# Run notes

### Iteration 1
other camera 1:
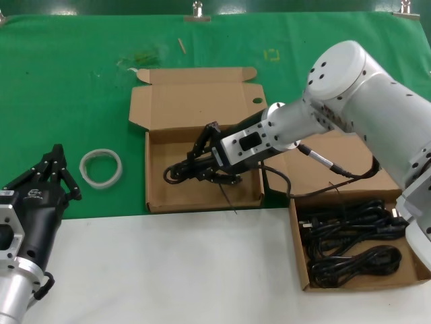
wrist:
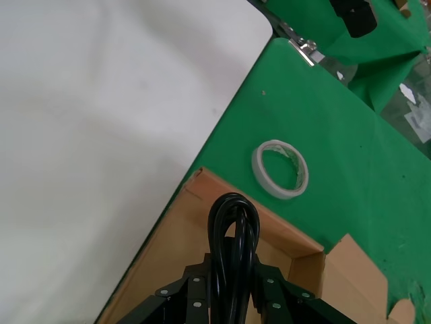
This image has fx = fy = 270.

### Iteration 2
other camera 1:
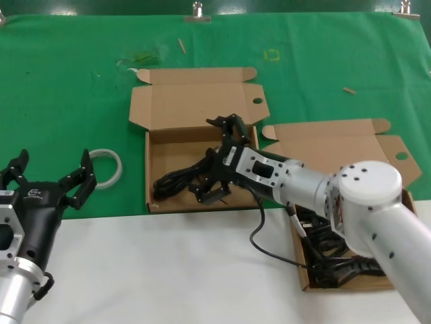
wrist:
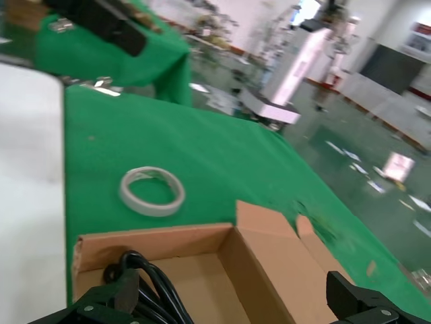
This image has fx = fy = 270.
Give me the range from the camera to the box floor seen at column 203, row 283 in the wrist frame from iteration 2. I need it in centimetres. 30.7 cm or so.
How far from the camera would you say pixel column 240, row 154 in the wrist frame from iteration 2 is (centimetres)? Pixel column 240, row 154 in the wrist frame from iteration 2 sits about 62.3 cm away.
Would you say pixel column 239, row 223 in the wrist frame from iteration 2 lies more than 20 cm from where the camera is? yes
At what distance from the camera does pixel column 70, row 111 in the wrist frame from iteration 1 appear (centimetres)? It's about 28.9 cm away.
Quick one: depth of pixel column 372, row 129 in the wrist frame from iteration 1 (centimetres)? Close to 57.8 cm.
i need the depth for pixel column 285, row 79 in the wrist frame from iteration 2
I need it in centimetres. Pixel column 285, row 79 in the wrist frame from iteration 2 sits about 274.3 cm away.
